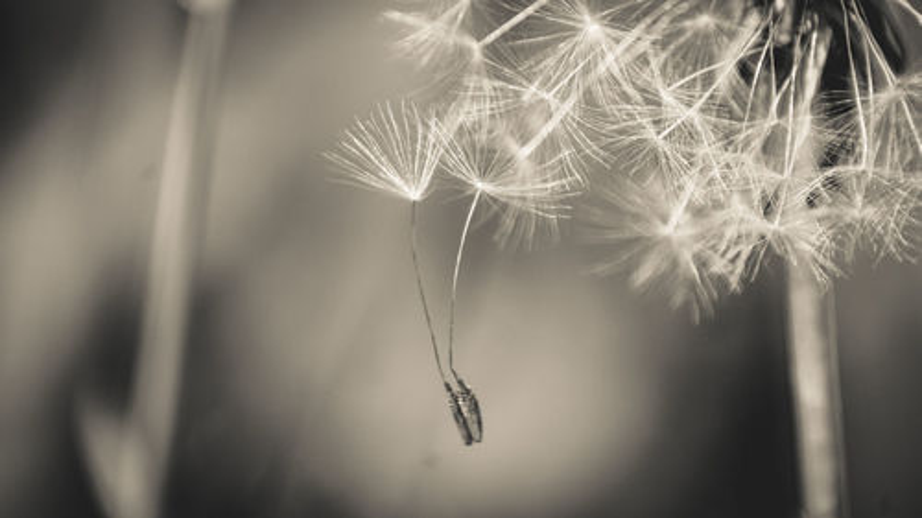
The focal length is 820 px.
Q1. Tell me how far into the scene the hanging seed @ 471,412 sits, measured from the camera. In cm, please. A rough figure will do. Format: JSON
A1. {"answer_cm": 4}

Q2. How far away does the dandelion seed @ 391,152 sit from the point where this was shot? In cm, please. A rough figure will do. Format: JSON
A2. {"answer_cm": 5}

